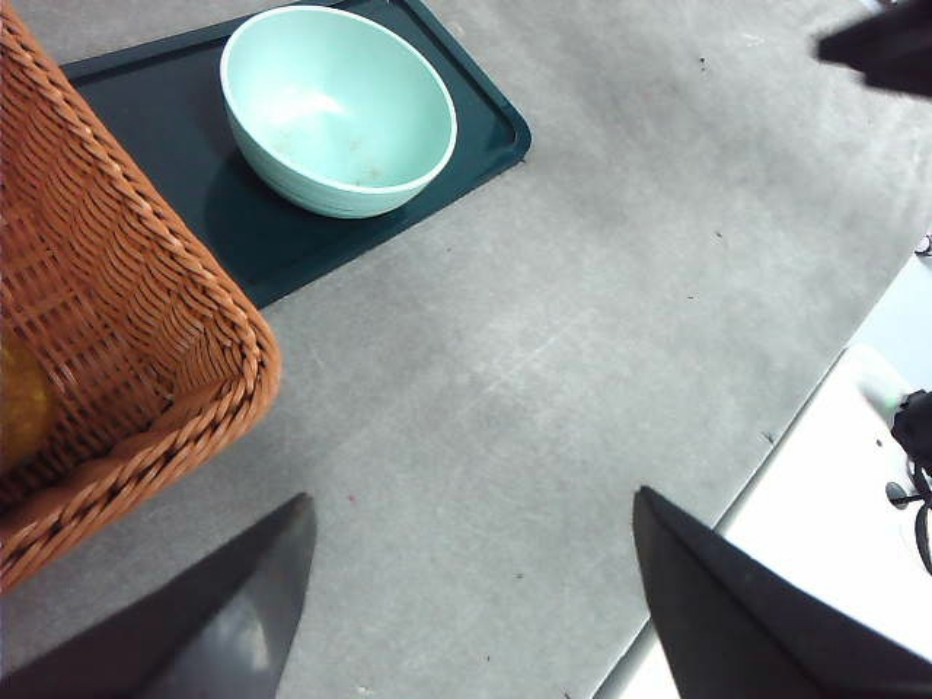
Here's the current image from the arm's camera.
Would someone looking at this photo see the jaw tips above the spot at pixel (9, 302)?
no

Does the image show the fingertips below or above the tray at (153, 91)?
below

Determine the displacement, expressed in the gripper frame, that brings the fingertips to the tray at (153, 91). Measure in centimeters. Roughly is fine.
left: 18, up: 8, forward: 28

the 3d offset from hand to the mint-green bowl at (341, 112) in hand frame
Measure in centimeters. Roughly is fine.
left: 8, up: 7, forward: 32

